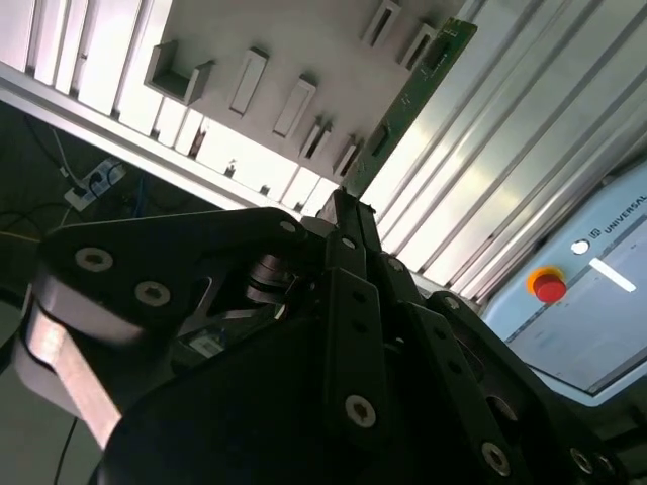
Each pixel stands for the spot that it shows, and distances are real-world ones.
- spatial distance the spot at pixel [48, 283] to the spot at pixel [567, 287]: 474 mm
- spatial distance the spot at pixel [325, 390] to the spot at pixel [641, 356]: 576 mm
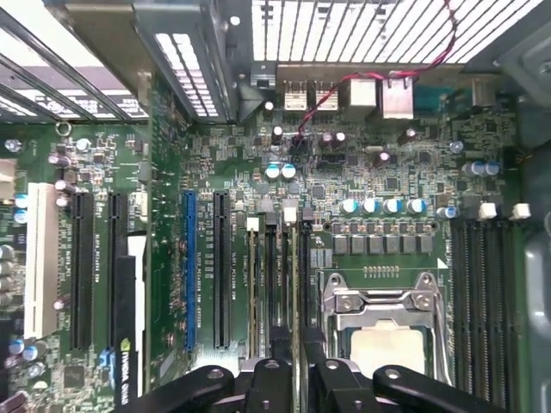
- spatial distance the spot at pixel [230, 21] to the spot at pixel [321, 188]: 106 mm
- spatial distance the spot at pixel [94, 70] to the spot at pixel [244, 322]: 150 mm
